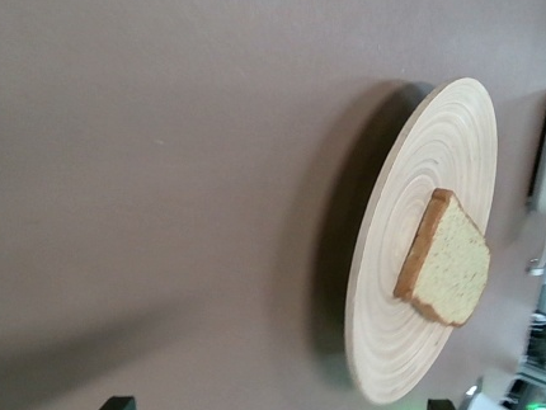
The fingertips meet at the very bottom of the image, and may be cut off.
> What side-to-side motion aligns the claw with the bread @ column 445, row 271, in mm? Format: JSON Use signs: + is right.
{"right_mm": 138}
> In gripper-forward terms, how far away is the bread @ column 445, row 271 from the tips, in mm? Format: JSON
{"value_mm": 320}
